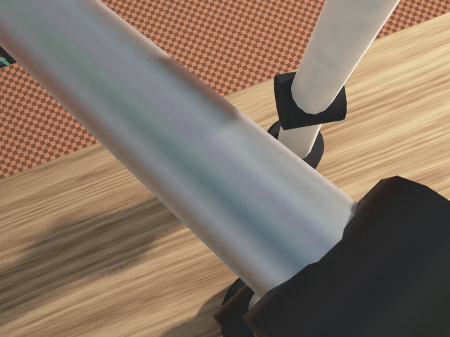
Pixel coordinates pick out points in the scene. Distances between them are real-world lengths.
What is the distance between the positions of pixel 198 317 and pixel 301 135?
0.840ft

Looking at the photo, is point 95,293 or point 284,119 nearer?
point 284,119

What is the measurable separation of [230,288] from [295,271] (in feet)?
1.540

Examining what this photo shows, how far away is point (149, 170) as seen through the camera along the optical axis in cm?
39.0

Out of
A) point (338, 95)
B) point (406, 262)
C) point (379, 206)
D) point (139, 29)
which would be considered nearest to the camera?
point (406, 262)

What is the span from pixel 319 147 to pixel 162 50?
0.432 m

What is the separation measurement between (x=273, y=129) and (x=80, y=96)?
443 millimetres

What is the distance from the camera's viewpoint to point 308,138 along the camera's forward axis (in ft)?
2.456

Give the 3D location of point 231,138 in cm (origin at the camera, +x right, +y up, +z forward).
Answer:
(0.4, 1.6, 36.9)

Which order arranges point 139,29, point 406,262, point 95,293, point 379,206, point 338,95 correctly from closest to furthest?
point 406,262
point 379,206
point 338,95
point 95,293
point 139,29

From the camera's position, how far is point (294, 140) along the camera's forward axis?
757 mm

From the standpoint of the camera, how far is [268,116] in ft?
2.889

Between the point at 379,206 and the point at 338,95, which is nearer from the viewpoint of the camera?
the point at 379,206

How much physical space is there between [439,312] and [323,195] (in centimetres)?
8.3

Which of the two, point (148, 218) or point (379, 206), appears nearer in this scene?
point (379, 206)

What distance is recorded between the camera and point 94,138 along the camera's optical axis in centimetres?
186.8

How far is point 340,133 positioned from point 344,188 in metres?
0.074

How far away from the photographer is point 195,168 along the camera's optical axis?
1.203 ft

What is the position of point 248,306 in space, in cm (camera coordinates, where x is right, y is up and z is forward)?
(2.4, -13.8, 67.3)

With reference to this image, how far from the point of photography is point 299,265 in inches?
12.87

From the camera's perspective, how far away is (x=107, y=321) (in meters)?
0.809

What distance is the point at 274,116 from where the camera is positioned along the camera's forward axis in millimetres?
880

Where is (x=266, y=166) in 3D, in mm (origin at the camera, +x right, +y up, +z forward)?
(22, 1, 356)
